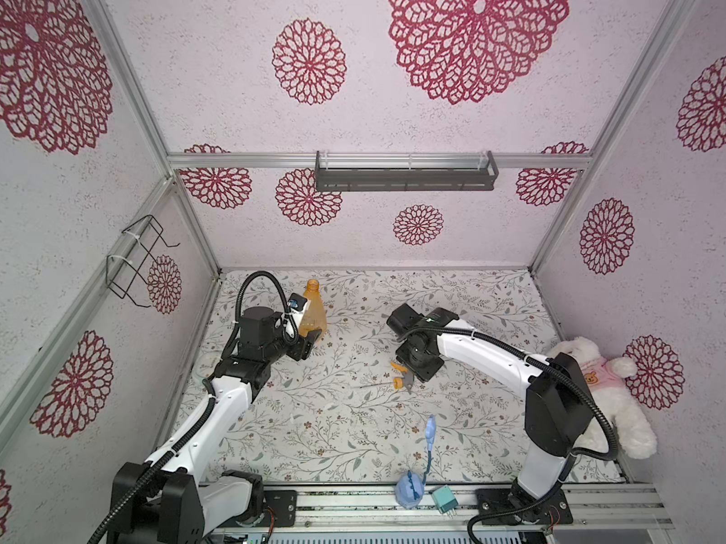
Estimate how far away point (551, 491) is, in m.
0.61
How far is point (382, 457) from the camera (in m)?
0.83
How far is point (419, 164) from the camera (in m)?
0.94
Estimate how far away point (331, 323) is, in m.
1.09
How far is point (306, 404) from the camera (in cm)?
91.5
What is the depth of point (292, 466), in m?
0.82
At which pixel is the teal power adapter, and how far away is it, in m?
(447, 502), 0.743 m
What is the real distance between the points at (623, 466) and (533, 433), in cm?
58.1
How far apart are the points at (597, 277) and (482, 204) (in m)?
0.40
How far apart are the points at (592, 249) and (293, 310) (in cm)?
88.4
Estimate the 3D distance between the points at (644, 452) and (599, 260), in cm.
50.5
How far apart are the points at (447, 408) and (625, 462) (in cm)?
46.5
